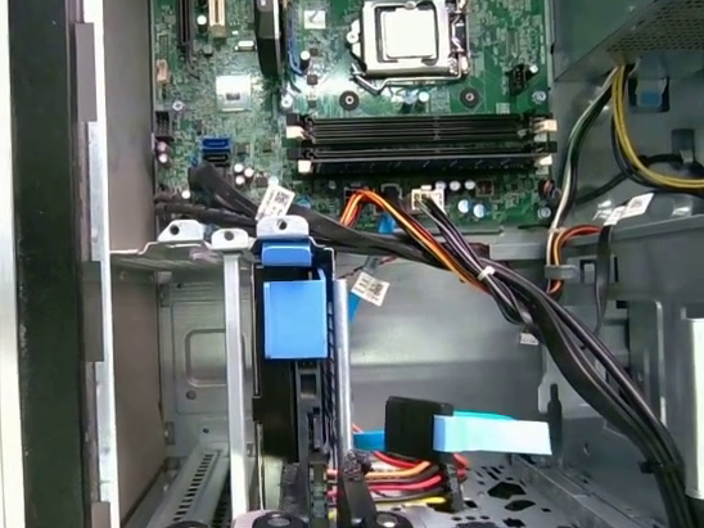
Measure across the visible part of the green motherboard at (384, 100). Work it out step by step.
Physical span ≈ 24.2 cm
Endpoints: (153, 100), (547, 100)
Apparent span = 547 - 153 = 394 px
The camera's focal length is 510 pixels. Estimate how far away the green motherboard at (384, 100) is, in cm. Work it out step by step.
Distance from the camera = focal length · physical span / apparent span = 510 · 24.2 / 394 = 31.3 cm
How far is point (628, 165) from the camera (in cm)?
28.5
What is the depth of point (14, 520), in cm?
32.7
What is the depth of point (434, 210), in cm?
27.3
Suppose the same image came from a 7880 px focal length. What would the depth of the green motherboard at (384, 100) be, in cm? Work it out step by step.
Distance from the camera = focal length · physical span / apparent span = 7880 · 24.2 / 394 = 484.0 cm
